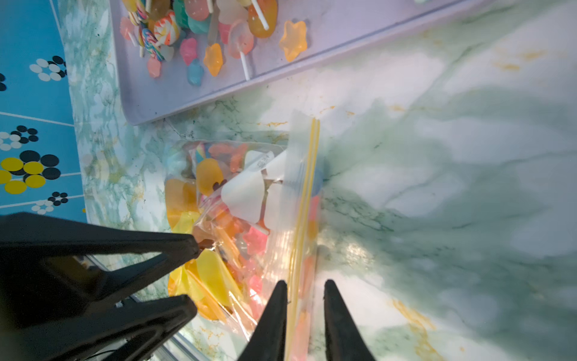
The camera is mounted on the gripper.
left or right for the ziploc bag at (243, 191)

Left.

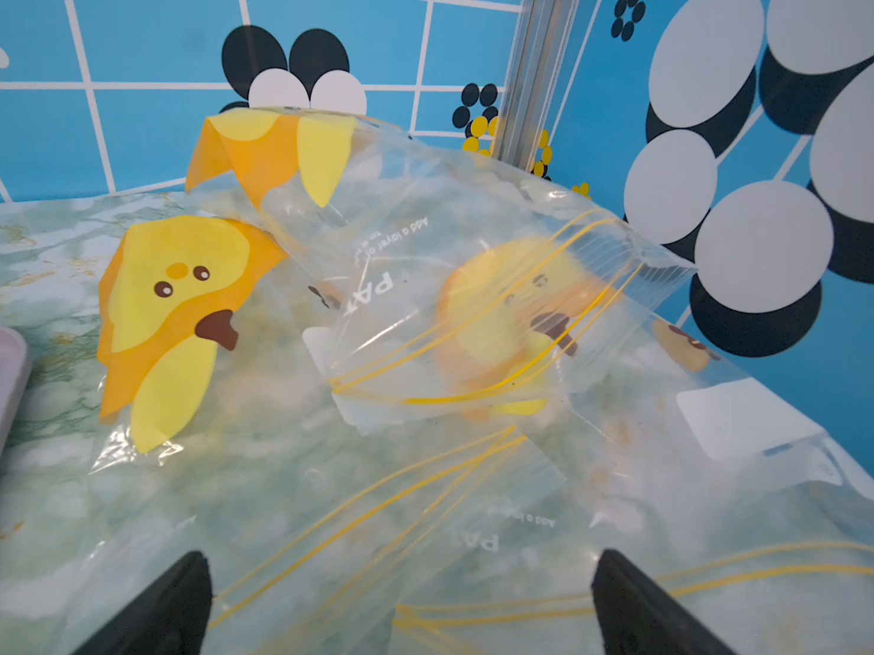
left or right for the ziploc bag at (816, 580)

Right.

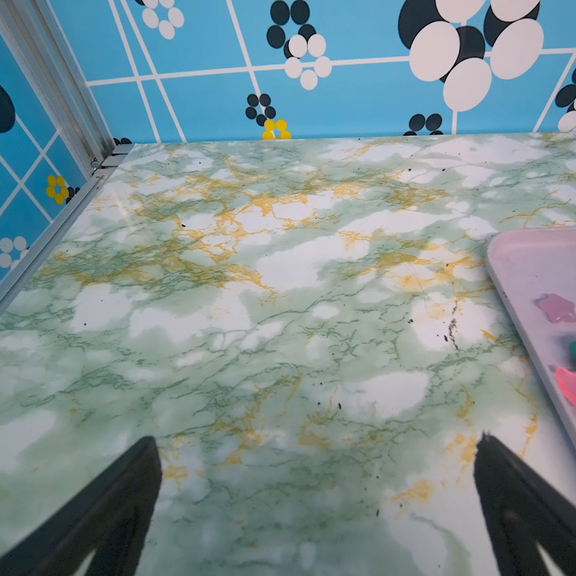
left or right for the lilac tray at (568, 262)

Right.

